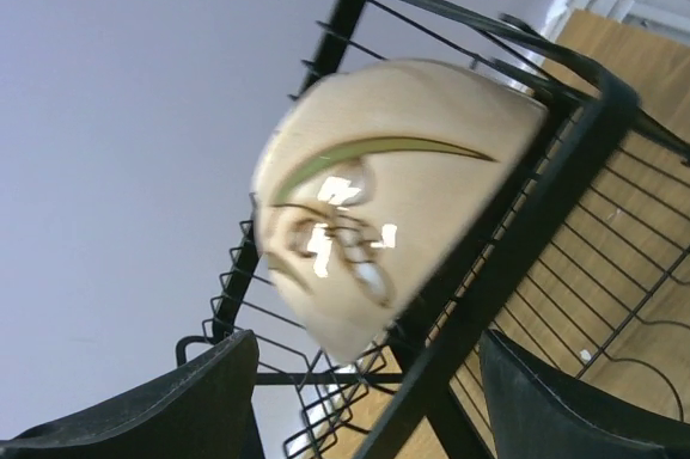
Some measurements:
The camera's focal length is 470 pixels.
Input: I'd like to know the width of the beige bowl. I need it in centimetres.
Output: 9.3 cm
